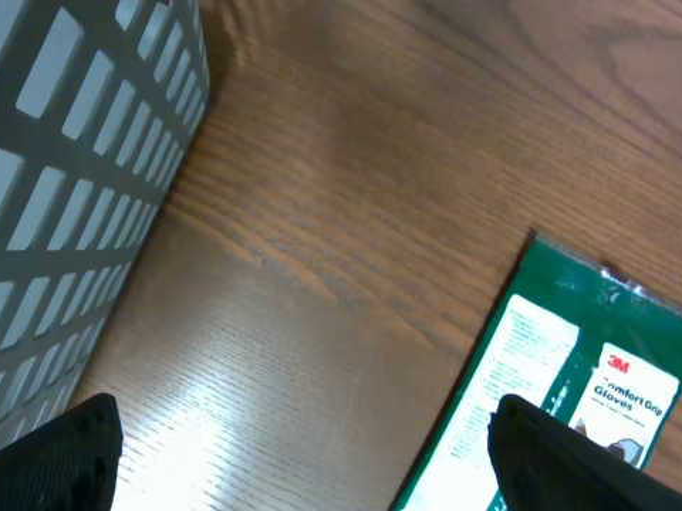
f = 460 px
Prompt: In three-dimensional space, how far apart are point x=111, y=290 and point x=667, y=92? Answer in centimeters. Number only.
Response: 40.4

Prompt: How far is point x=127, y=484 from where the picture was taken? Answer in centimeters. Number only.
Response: 30.9

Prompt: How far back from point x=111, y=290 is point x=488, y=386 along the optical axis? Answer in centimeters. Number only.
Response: 6.7

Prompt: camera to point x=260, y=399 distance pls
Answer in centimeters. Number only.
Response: 31.8

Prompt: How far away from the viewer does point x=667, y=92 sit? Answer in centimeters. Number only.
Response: 35.1

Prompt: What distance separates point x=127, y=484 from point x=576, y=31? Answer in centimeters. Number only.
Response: 45.5

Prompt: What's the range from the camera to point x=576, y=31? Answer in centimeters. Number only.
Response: 34.6

